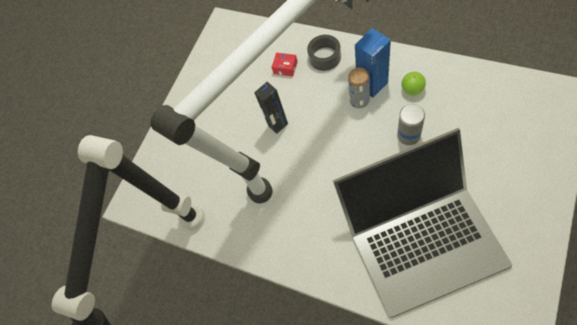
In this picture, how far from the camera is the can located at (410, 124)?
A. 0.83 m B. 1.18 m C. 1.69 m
B.
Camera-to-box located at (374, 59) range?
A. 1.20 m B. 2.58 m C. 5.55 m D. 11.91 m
A.
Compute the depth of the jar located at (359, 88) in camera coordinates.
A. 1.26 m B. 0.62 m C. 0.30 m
A.
